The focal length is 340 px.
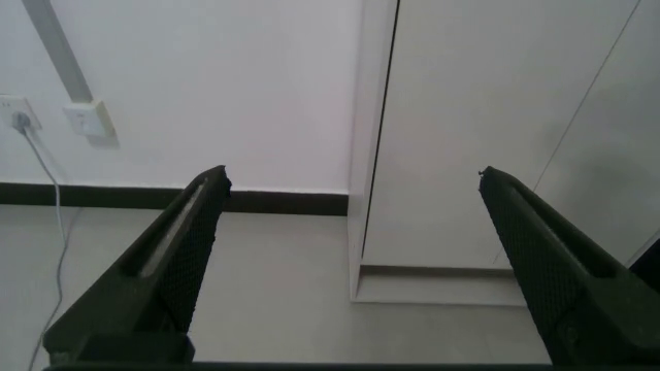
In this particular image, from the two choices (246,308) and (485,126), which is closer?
(485,126)

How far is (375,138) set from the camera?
38.8cm

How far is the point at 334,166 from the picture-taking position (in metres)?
0.69

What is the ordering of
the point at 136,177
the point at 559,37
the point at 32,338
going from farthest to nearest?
the point at 136,177
the point at 32,338
the point at 559,37

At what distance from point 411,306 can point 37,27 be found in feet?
2.53

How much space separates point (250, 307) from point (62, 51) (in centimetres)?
53.1

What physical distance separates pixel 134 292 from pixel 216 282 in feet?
1.95

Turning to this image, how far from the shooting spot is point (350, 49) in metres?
0.56

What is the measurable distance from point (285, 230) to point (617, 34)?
59.4cm

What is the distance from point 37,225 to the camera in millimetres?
714

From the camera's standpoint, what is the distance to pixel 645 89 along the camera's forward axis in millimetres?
359

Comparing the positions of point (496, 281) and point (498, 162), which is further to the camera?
point (496, 281)

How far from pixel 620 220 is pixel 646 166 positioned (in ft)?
0.31

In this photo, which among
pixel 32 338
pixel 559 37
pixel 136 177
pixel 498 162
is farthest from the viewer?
pixel 136 177

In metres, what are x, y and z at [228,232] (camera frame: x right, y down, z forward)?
(-0.208, 0.086, 0.711)

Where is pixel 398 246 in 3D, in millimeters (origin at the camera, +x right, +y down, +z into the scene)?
(107, 83, 510)

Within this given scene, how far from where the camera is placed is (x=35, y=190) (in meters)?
0.72

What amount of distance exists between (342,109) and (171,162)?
1.193 ft

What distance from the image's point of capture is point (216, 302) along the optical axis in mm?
598

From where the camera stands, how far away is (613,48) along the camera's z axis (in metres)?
0.33

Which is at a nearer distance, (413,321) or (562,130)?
(562,130)

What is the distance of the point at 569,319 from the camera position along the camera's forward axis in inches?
3.22

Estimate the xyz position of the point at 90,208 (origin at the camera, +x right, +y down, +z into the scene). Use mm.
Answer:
(-527, 38, 747)
